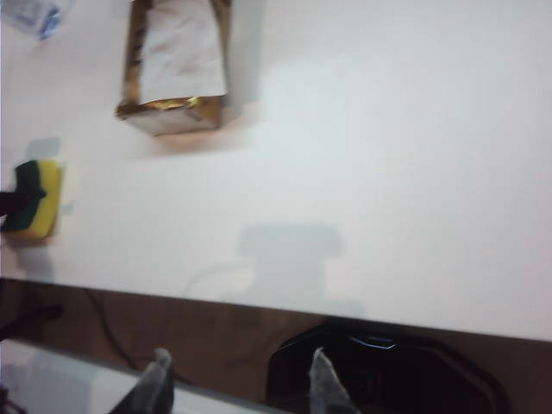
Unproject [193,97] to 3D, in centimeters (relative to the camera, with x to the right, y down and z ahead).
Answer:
(-8.2, -10.2, 36.8)

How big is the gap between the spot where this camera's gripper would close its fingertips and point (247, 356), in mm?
1287

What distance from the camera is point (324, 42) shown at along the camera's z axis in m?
0.363

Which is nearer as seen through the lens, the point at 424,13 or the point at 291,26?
the point at 424,13

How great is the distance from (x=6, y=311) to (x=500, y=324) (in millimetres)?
2402

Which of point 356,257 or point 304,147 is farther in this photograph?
point 304,147

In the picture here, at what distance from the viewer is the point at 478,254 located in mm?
271

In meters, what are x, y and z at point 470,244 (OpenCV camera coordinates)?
(0.132, 0.027, 0.275)

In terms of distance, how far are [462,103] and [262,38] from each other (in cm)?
21.0

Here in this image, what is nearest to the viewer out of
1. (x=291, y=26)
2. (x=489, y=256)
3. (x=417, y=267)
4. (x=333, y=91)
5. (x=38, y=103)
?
(x=489, y=256)

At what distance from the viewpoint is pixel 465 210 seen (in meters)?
0.280

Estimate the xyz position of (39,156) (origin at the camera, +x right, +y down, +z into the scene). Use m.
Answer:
(-0.349, -0.071, 0.569)

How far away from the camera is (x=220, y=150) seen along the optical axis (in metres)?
0.403

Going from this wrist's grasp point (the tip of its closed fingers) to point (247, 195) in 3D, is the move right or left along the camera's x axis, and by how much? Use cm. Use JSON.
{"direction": "left", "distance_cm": 2.3}

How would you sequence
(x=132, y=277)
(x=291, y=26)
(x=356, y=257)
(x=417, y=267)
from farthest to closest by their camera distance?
(x=132, y=277)
(x=291, y=26)
(x=356, y=257)
(x=417, y=267)

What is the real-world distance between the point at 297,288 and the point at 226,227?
9.7cm

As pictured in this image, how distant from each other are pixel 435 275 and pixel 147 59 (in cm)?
32.6

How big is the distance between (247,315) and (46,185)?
0.916 metres

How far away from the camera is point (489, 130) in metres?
0.282

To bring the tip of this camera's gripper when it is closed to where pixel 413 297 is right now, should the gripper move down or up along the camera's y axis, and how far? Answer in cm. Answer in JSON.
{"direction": "down", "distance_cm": 2.9}

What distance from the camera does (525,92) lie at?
0.275 metres

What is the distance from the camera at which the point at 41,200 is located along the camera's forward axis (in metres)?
0.509

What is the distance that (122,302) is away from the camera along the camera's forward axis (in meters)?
1.617

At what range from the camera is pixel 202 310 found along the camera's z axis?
141.3cm

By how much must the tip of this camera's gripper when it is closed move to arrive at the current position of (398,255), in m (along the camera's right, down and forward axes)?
(0.098, 0.001, 0.202)

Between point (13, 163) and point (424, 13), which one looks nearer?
point (424, 13)

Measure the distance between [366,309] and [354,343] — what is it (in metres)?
0.768
